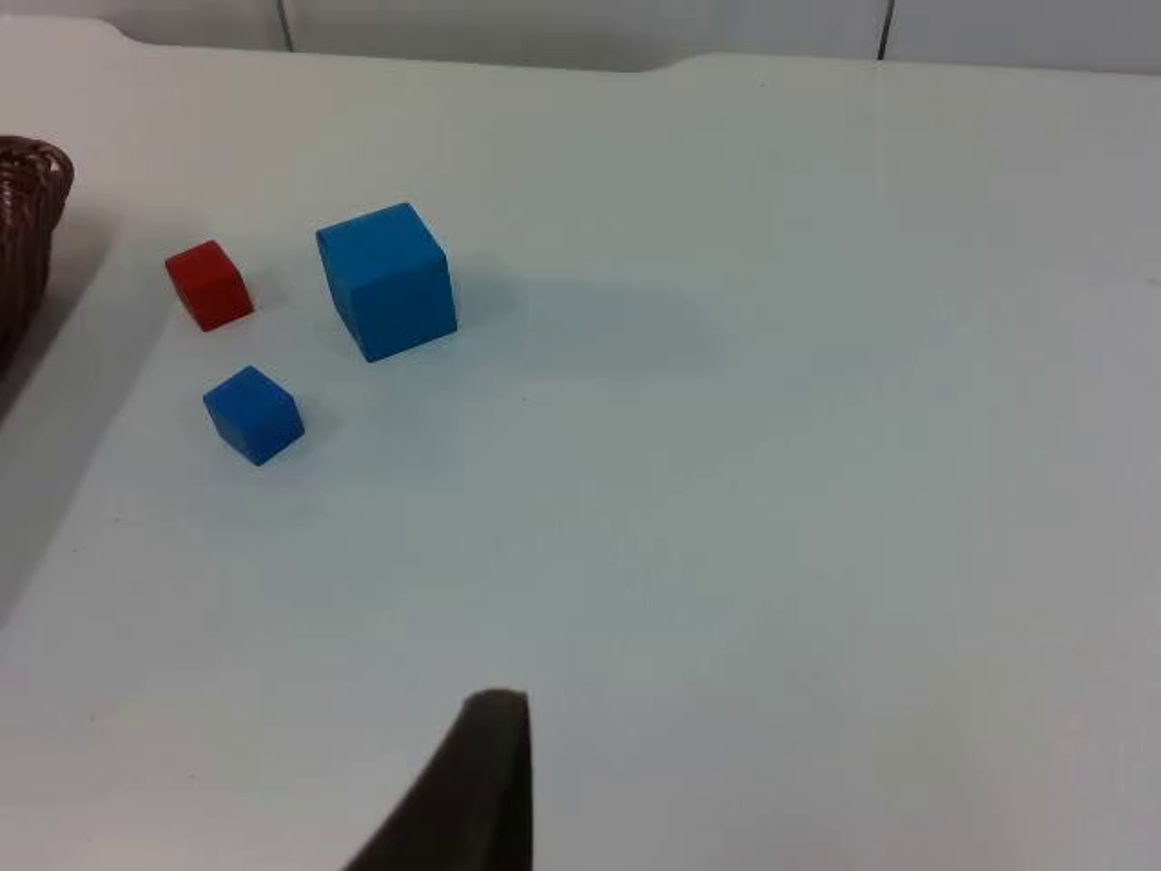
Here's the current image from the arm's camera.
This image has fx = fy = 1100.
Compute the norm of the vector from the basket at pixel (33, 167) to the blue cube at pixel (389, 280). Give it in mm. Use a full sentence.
The distance from the basket at pixel (33, 167) to the blue cube at pixel (389, 280) is 188 millimetres.
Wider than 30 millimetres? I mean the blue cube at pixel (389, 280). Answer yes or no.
yes
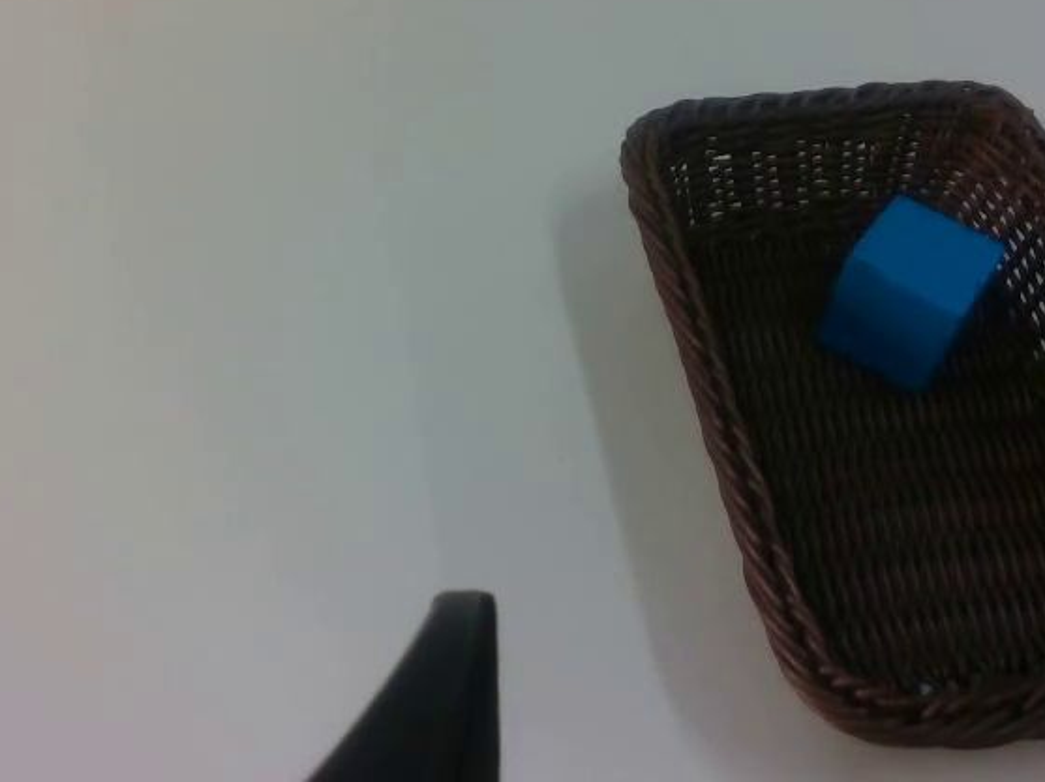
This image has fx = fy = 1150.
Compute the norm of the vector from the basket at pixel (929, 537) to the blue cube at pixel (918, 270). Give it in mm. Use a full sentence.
The distance from the basket at pixel (929, 537) to the blue cube at pixel (918, 270) is 104 millimetres.
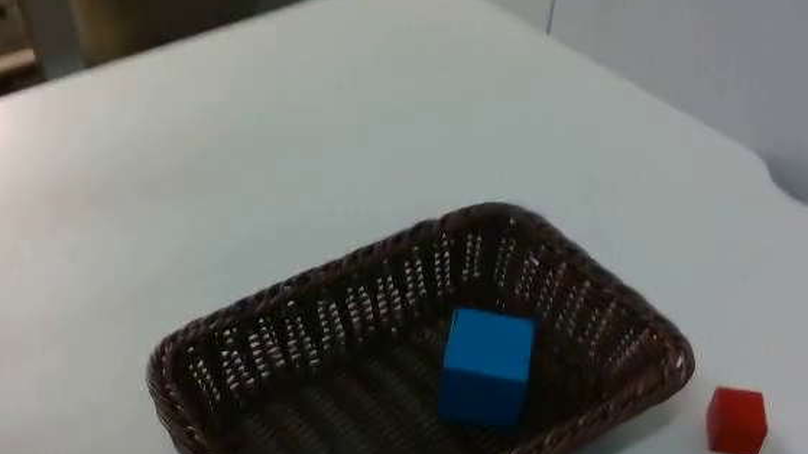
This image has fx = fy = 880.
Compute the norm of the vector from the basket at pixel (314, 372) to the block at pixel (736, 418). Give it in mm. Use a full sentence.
The distance from the basket at pixel (314, 372) to the block at pixel (736, 418) is 264 millimetres.
